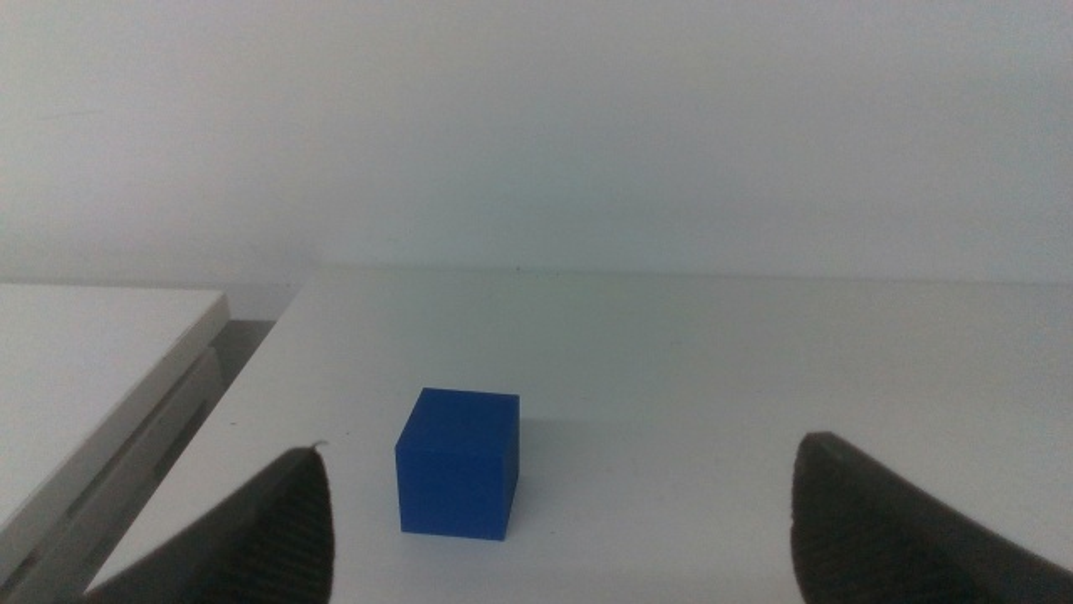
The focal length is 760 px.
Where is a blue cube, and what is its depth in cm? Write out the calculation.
Pixel: (456, 465)
Edge pixels: (452, 535), (462, 391)
Size in pixels = √((462 − 452)² + (535 − 391)²) = 144 px
Physical size ≈ 6.9 cm
Distance from the camera = focal length × physical size / size in pixels = 760 × 6.9 / 144 = 36.4 cm
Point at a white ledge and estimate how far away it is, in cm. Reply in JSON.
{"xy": [84, 386], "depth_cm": 48.3}
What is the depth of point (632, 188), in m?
0.613
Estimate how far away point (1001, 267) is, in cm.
62.8
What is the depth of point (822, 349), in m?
0.533
